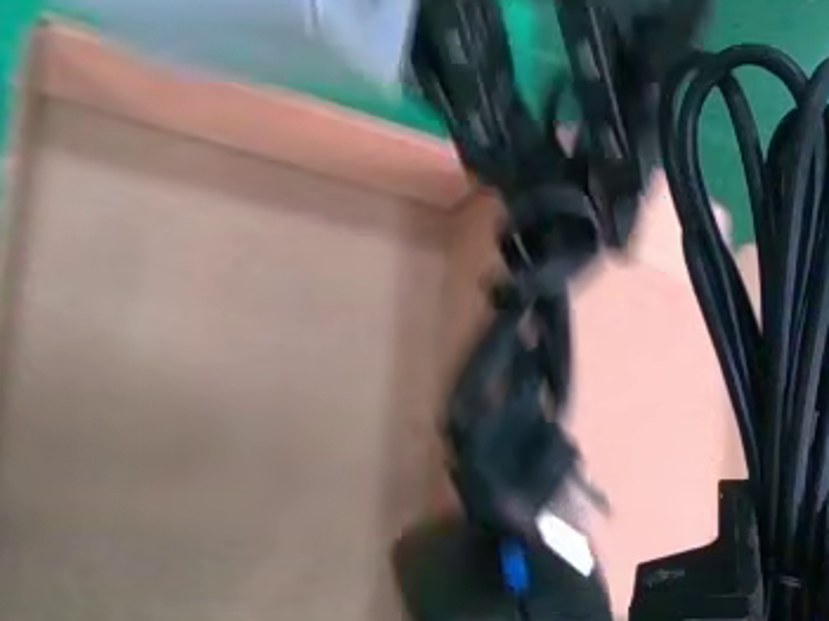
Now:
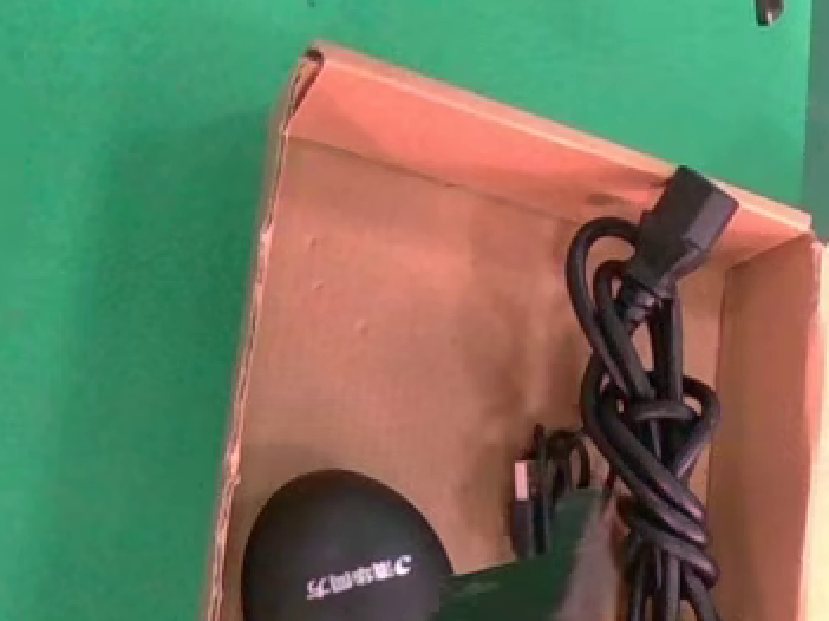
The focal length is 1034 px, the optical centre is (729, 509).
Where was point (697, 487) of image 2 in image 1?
[434, 395]
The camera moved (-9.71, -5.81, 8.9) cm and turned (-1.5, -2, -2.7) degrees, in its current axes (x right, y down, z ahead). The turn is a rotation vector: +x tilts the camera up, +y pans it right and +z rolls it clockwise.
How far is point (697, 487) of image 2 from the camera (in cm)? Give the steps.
In image 1: (434, 395)
Lens distortion: small
Corrected for the turn = (434, 395) rotated by (1.5, 2, 2.7) degrees = (478, 356)
Parallax in x = 478 - 697 = -219 px
Pixels from centre = 478 - 729 = -251 px
Depth = (focal length × move right - pixels from centre × move ahead) / parallax = (1034 × (-9.71) - (-251) × 8.9) / (-219) = (-10040.14 - (-2233.9)) / (-219) = -7806.24 / (-219) = 35.6 cm
